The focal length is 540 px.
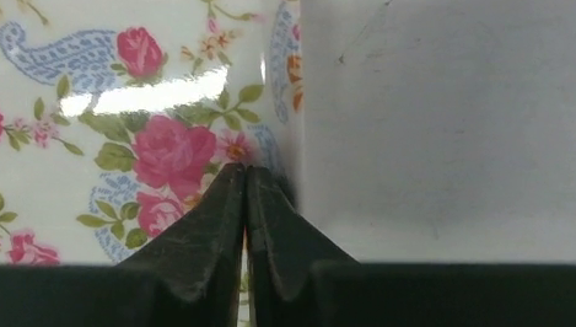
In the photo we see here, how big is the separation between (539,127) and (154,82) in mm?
100

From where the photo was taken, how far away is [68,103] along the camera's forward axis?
14.0cm

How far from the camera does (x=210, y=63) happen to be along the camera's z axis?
13.3 centimetres

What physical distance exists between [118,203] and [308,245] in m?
0.082

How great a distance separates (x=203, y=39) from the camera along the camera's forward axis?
5.11 inches

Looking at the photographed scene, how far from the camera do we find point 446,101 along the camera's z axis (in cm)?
13.8

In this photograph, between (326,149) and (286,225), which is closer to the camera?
(286,225)

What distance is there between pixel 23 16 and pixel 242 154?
0.067 m

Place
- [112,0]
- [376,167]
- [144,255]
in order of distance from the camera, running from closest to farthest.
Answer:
[144,255] < [112,0] < [376,167]

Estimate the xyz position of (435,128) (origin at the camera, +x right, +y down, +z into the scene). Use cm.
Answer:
(3.8, -0.9, 14.2)

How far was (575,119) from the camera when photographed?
13.8cm

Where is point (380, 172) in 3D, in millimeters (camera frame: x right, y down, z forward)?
(25, 2, 148)

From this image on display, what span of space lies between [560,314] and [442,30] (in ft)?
0.348

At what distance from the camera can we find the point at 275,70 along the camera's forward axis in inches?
5.23

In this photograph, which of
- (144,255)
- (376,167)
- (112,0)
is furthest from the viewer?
(376,167)

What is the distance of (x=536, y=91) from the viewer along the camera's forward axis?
0.135m

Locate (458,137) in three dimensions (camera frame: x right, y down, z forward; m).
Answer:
(0.044, -0.007, 0.143)

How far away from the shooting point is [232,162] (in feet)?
0.469

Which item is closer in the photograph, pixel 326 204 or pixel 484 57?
pixel 484 57

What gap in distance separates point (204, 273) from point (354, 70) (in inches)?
2.92

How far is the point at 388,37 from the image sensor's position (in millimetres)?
130

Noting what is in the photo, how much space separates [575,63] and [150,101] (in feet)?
0.350
